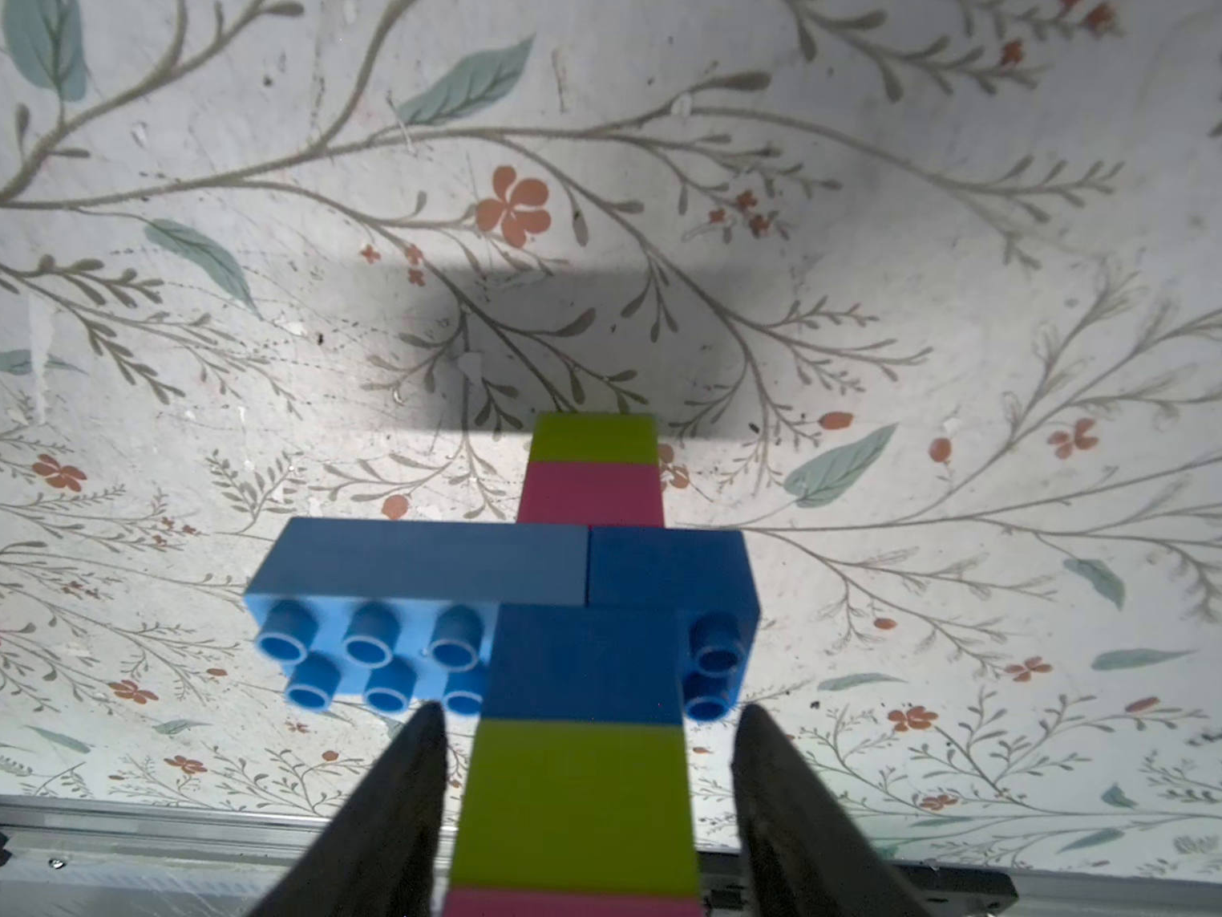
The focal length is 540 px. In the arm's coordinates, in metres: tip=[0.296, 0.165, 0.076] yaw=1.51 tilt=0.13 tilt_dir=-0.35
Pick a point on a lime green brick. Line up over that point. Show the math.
Lime green brick: pixel (574, 818)
Where the gripper would land: (610, 469)
Error right in the image ≈ -0.003 m
Error up in the image ≈ 0.015 m (as if seen from straight overhead; perspective puts the point's pixel below the landing spot)
Image right, in the arm's axes = (cos(yaw), sin(yaw)) = (cos(1.51), sin(1.51)) = (0.061, 0.998)
Image up, in the arm's axes = (-sin(yaw), cos(yaw)) = (-0.998, 0.061)
Move = error right × image right + error up × image up = -0.003 × (0.061, 0.998) + 0.015 × (-0.998, 0.061) = (-0.015, -0.002) m
Target = tip + move = (0.296, 0.165) + (-0.015, -0.002) = (0.281, 0.163) m
Distance to move = √((-0.015)² + (-0.002)²) = 0.015 m
Lined up before moving (within 0.02 m)? 0.015 < 0.02, so yes
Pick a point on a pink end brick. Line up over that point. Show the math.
Pink end brick: pixel (574, 493)
Where the gripper would land: (610, 469)
Error right in the image ≈ -0.007 m
Error up in the image ≈ 0.017 m (as if seen from straight overhead; perspective puts the point's pixel below the landing spot)
Image right, in the arm's axes = (cos(yaw), sin(yaw)) = (cos(1.51), sin(1.51)) = (0.061, 0.998)
Image up, in the arm's axes = (-sin(yaw), cos(yaw)) = (-0.998, 0.061)
Move = error right × image right + error up × image up = -0.007 × (0.061, 0.998) + 0.017 × (-0.998, 0.061) = (-0.017, -0.006) m
Target = tip + move = (0.296, 0.165) + (-0.017, -0.006) = (0.279, 0.159) m
Distance to move = √((-0.017)² + (-0.006)²) = 0.018 m
Lined up before moving (within 0.02 m)? 0.018 < 0.02, so yes
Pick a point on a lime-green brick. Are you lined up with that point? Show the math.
Lime-green brick: pixel (574, 437)
Where the gripper would land: (610, 469)
Error right in the image ≈ -0.009 m
Error up in the image ≈ 0.017 m
Image right, in the arm's axes = (cos(yaw), sin(yaw)) = (cos(1.51), sin(1.51)) = (0.061, 0.998)
Image up, in the arm's axes = (-sin(yaw), cos(yaw)) = (-0.998, 0.061)
Move = error right × image right + error up × image up = -0.009 × (0.061, 0.998) + 0.017 × (-0.998, 0.061) = (-0.018, -0.008) m
Target = tip + move = (0.296, 0.165) + (-0.018, -0.008) = (0.278, 0.157) m
Distance to move = √((-0.018)² + (-0.008)²) = 0.01970 m
Lined up (within 0.02 m)? 0.01970 < 0.02, so yes
